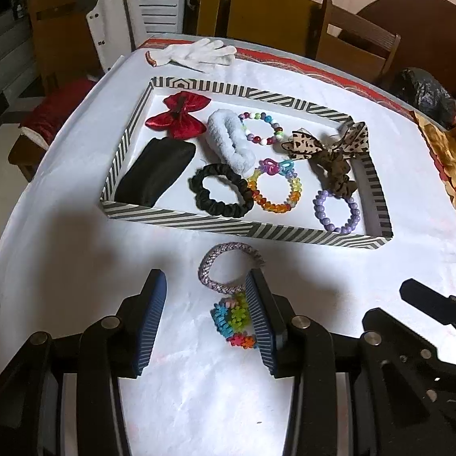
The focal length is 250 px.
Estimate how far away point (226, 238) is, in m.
0.252
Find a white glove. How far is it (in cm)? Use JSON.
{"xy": [201, 55], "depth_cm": 43.5}
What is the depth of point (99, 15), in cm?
64.3
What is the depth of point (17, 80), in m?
1.441
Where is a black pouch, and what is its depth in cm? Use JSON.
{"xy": [163, 160], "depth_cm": 25.7}
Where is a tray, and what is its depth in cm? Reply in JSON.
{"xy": [169, 216], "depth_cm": 22.9}
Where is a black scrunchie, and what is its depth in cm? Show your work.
Location: (207, 204)
Endpoints: (196, 205), (245, 180)
Apparent span = sqrt((245 - 196)**2 + (205 - 180)**2) = 55 px
Actual span ~ 6.0 cm
Depth = focal length * actual span / apparent span = 250 * 6.0 / 55 = 27.3 cm
